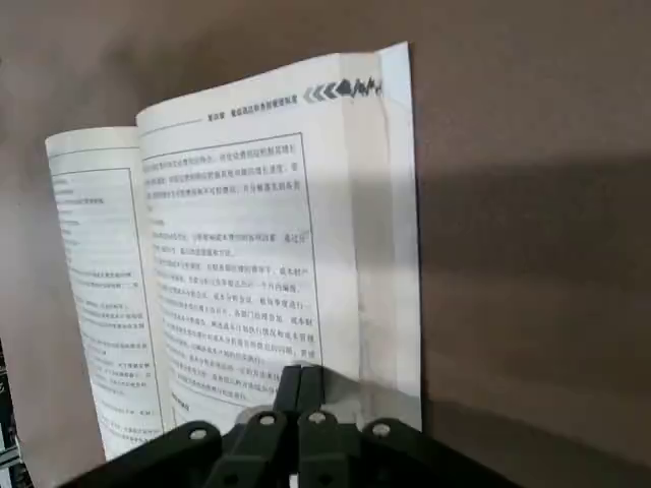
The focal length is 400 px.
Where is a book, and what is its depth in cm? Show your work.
Location: (238, 228)
Endpoints: (225, 85), (258, 404)
Size in the image = sqrt((258 - 225)**2 + (404 - 85)**2) = 321 px
True size ~ 13.5 cm
Depth = focal length * true size / size in the image = 400 * 13.5 / 321 = 16.8 cm
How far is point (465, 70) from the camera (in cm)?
10.8
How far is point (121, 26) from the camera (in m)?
0.257
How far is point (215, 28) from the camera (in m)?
0.184
